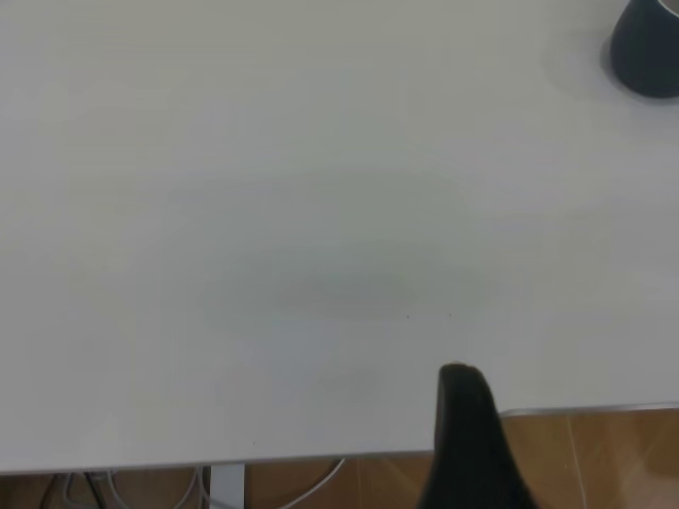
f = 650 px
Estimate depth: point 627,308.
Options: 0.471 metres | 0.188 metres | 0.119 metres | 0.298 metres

0.471 metres

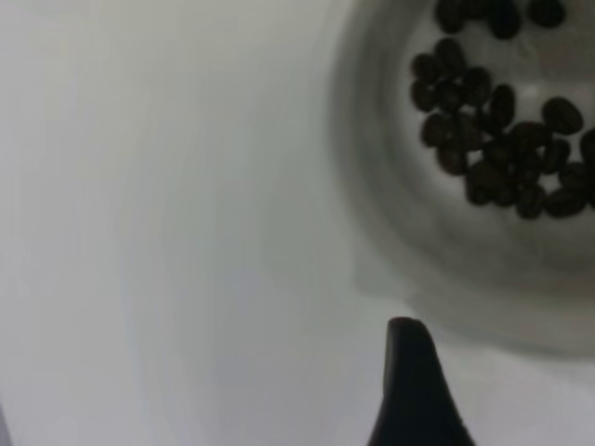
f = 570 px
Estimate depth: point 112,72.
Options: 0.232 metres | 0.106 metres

0.232 metres

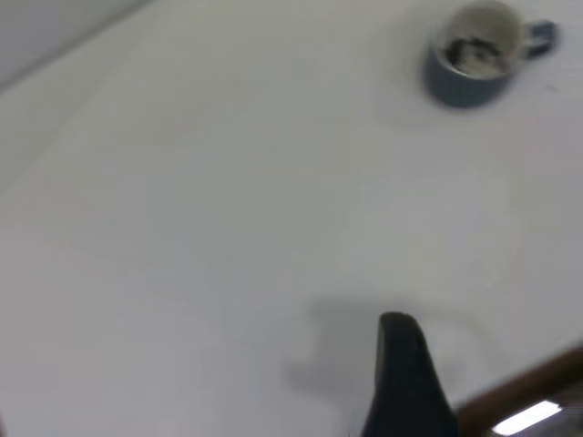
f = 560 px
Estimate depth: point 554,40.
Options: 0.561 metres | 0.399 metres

0.561 metres

